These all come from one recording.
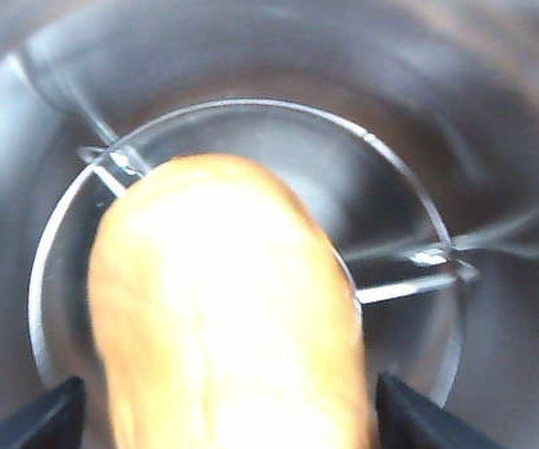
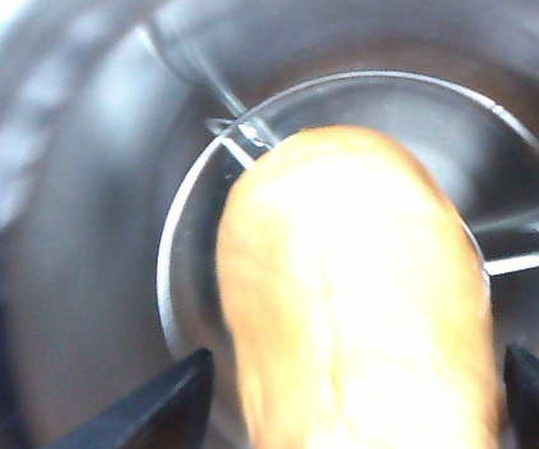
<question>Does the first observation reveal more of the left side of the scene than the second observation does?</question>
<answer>no</answer>
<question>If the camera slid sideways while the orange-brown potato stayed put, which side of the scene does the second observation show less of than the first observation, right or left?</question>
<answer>right</answer>
